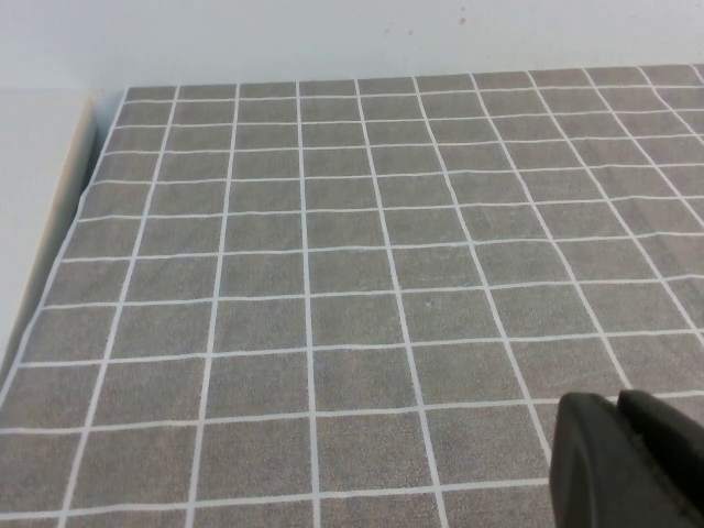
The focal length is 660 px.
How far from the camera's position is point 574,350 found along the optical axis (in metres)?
0.348

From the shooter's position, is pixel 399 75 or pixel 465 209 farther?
pixel 399 75

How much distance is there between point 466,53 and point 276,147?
0.712ft

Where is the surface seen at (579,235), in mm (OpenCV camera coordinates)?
(148, -24, 427)

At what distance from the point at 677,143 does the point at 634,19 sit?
0.494ft

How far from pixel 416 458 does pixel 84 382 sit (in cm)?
16.5

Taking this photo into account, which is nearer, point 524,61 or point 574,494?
point 574,494

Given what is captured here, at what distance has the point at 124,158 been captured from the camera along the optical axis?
495 millimetres

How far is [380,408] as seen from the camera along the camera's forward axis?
0.318m

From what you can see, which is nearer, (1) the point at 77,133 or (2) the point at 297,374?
(2) the point at 297,374

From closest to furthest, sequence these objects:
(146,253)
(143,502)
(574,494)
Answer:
(574,494)
(143,502)
(146,253)

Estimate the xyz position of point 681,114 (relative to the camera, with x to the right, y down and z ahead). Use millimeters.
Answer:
(279, -132, 560)

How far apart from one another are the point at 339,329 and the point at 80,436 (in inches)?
5.34

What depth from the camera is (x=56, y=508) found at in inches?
10.89

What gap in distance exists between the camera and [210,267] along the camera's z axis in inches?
15.67

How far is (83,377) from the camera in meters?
0.331

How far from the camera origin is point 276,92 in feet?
1.922

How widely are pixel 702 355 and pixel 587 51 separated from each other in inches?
14.69

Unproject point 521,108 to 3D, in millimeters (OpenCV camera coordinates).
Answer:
(148, -140, 569)

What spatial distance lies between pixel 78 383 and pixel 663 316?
0.310m

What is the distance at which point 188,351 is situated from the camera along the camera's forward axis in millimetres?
345

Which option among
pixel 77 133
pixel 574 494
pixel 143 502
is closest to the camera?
pixel 574 494

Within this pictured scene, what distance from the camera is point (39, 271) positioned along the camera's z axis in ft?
1.307
